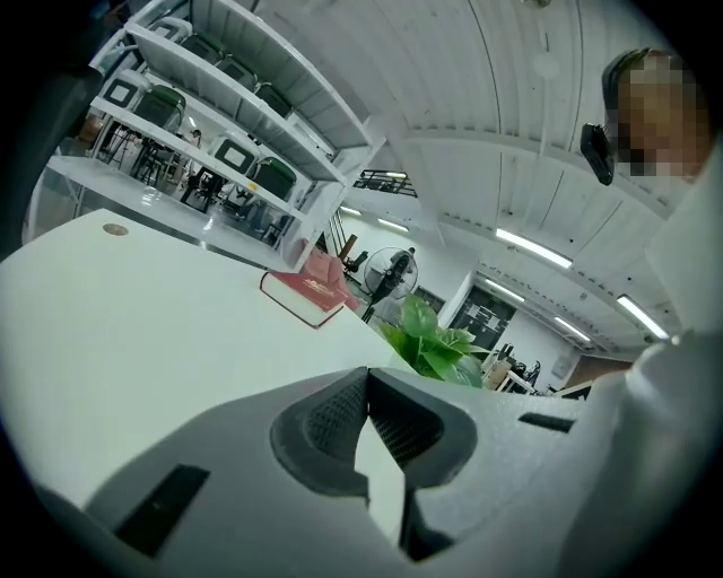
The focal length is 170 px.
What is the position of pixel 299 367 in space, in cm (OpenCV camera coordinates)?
(-9.2, 12.2, 22.4)

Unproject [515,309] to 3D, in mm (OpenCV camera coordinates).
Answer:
(4303, 764, 3860)

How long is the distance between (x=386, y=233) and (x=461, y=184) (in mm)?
2745

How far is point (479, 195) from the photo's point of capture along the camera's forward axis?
7.153ft

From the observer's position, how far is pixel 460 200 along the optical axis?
2.607 metres

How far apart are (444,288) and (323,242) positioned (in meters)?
3.404

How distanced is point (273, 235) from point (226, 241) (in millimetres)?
2956

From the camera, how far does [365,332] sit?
52.5 cm

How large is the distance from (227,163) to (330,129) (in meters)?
0.962

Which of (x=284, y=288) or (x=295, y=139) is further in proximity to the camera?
(x=295, y=139)

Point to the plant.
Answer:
(437, 344)

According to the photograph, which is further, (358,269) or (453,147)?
(358,269)

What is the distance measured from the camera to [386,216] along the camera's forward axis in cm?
470.9

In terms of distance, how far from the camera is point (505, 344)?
3.814m

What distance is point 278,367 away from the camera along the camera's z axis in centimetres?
19.9

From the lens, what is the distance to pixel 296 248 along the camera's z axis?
5.353 ft

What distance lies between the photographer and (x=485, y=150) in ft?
4.687

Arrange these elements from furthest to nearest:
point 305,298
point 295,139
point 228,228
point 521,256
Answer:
point 521,256, point 228,228, point 295,139, point 305,298
